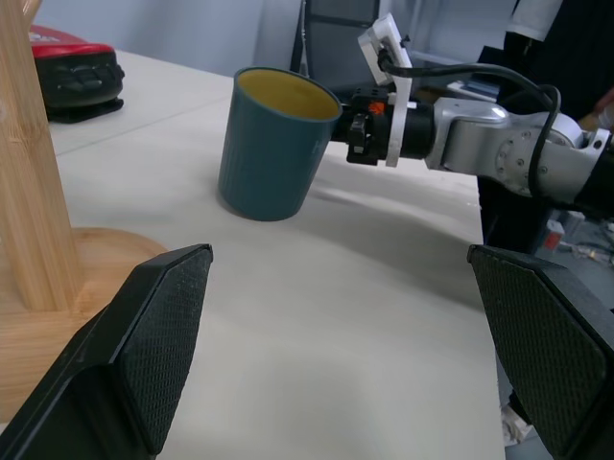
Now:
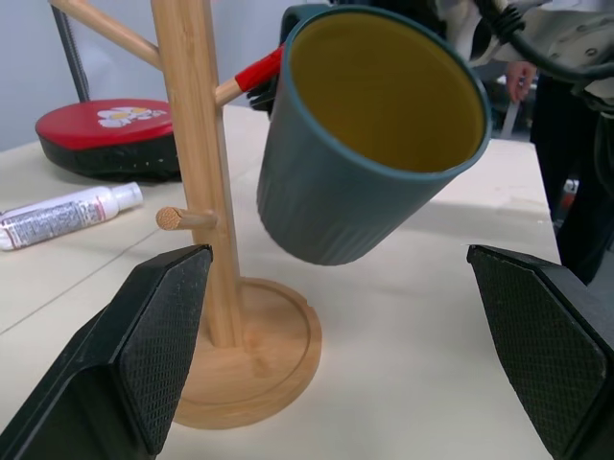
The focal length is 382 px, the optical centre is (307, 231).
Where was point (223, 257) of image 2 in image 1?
[15, 172]
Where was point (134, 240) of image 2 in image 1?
out of view
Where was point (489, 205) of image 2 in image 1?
[419, 183]
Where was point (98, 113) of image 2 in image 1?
out of view
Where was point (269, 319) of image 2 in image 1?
[118, 279]
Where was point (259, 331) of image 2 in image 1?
[99, 292]
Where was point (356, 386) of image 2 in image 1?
[215, 369]
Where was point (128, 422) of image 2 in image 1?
on the gripper
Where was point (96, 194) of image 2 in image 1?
out of view
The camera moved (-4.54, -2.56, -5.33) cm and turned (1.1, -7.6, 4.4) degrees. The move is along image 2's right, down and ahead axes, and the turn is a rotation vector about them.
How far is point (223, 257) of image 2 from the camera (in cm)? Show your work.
Match in image 1: (15, 172)
Lens distortion: small
With the camera's turn undone = (15, 172) rotated by (-1.1, 7.6, -4.4) degrees = (86, 203)
Disparity in x = 86 - 223 = -137 px
Pixels from centre = 86 - 307 = -221 px
Depth = (focal length * move right - pixels from centre * move ahead) / disparity = (382 * (-4.54) - (-221) * (-5.33)) / (-137) = (-1734.28 - 1177.93) / (-137) = -2912.21 / (-137) = 21.3 cm
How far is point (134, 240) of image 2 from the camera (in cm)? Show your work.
Match in image 1: out of view, so can't triangulate
Depth: about 37.3 cm
